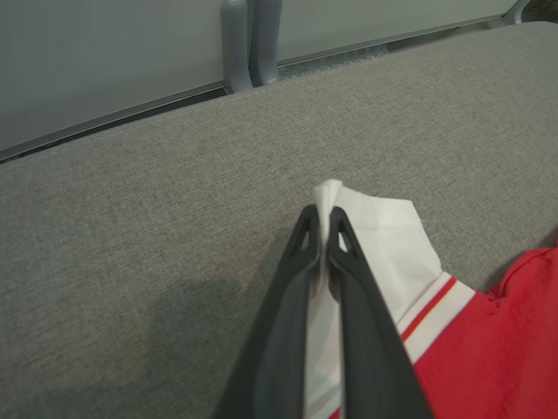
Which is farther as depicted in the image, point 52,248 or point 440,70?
point 440,70

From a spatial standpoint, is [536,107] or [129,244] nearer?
[129,244]

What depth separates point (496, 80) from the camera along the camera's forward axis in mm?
183

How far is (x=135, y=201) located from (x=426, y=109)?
0.17 metres

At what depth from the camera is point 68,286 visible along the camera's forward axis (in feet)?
0.37

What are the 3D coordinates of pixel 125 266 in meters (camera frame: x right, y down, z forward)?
(-0.059, 0.022, 0.117)

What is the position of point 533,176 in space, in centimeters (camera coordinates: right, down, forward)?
(16.0, -2.1, 15.8)

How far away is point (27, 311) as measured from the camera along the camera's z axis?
0.11 m

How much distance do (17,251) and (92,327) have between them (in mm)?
41

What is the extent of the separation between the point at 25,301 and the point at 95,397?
1.65 inches

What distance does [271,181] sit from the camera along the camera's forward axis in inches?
5.33

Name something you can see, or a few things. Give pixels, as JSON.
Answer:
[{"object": "white sleeve", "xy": [385, 232]}]

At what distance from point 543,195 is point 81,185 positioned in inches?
9.72

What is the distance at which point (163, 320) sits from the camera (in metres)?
0.12

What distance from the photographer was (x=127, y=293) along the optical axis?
11.4 cm

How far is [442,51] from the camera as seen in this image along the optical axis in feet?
0.62

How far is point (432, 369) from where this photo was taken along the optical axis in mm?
117

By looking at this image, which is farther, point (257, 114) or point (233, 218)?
point (257, 114)
